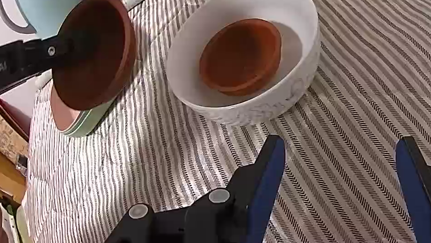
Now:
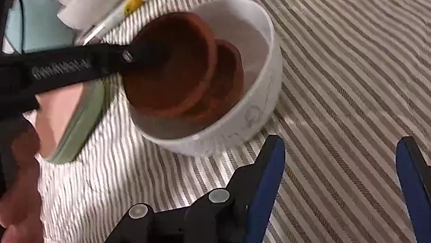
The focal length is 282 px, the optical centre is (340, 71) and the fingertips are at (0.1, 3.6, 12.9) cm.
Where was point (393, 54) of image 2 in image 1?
[417, 42]
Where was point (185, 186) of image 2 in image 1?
[217, 156]
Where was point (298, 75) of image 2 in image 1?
[330, 56]
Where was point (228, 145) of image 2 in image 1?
[262, 118]
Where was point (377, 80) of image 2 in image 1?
[404, 64]
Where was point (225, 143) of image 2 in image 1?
[259, 115]
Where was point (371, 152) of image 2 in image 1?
[400, 130]
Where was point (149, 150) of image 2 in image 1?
[177, 122]
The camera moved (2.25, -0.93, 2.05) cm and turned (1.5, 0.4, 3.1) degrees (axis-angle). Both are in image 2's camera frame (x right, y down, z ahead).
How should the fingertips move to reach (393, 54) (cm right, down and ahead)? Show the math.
Same point in image 1: (417, 42)
Lens distortion: too large to triangulate
Depth ≈ 22.0 cm
Right of the camera = (x - centre x) * depth / focal length = (393 - 340) * 22.0 / 282 = 4.1 cm
Down from the camera = (y - centre y) * depth / focal length = (54 - 71) * 22.0 / 282 = -1.3 cm
Offset = (right, down, depth) - fingertips = (4.1, -1.3, 22.0) - (0.1, 3.6, 12.9) = (4.0, -4.9, 9.1) cm
Between the fingers? no
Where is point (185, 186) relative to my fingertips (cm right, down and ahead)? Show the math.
Same point in image 1: (217, 156)
Lens distortion: too large to triangulate
Depth ≈ 17.9 cm
Right of the camera ≈ -11.9 cm
Down from the camera ≈ 8.8 cm
Offset = (right, down, depth) - fingertips = (-11.9, 8.8, 17.9) - (0.1, 3.6, 12.9) = (-12.0, 5.2, 5.0) cm
Between the fingers? no
